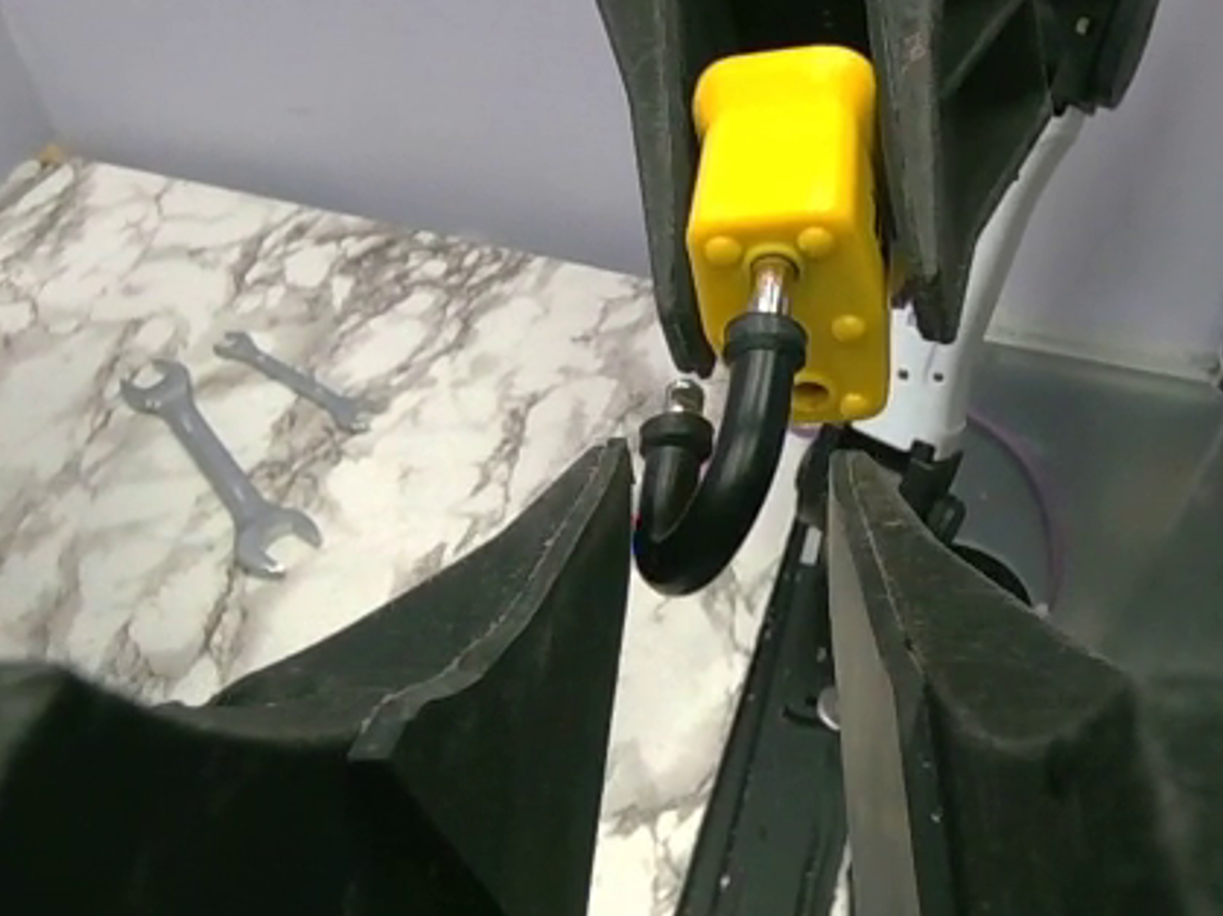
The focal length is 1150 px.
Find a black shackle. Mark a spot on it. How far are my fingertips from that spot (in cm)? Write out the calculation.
Where the fingertips would meet: pixel (729, 479), depth ~ 14.9 cm
Black shackle: pixel (757, 415), depth ~ 13.3 cm
Forward = object depth - fingertip depth = 13.3 - 14.9 = -1.6 cm
Right of the fingertips ~ 0.4 cm
Down from the fingertips ~ -0.9 cm
Total distance = sqrt(forward**2 + right**2 + down**2) = sqrt((-1.6)**2 + 0.4**2 + (-0.9)**2) = 1.9 cm
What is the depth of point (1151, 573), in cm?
74.0
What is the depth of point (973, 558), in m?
0.74
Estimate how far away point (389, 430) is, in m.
0.79
